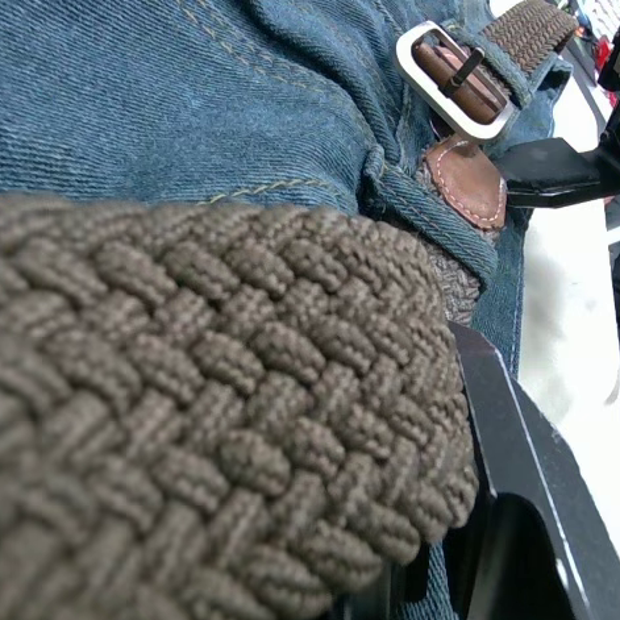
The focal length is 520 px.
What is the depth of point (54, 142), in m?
0.09
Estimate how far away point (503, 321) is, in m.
0.20
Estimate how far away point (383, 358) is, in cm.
5.8
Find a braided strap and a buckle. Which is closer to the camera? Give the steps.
Braided strap: pixel (213, 407), depth ≈ 5.0 cm
Buckle: pixel (441, 95), depth ≈ 17.0 cm
Comparison: 5.0 < 17.0
Closer: braided strap
